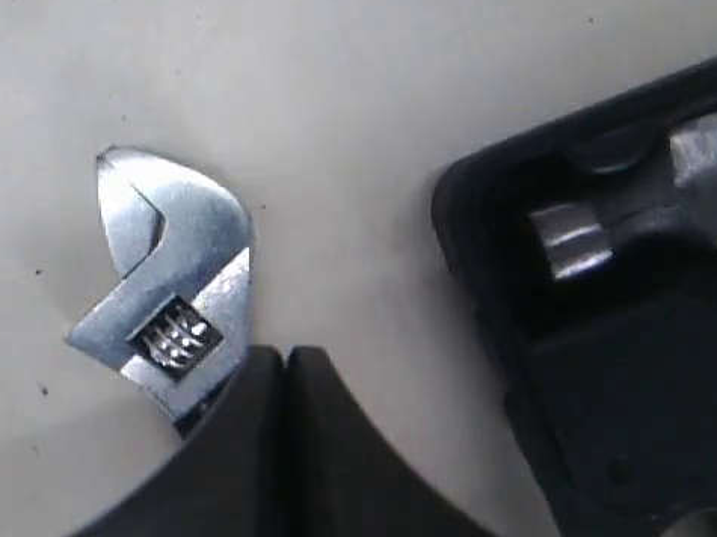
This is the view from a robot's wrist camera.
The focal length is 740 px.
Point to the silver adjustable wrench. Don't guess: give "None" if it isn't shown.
(166, 279)
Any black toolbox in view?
yes
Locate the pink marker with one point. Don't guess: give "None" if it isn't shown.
None
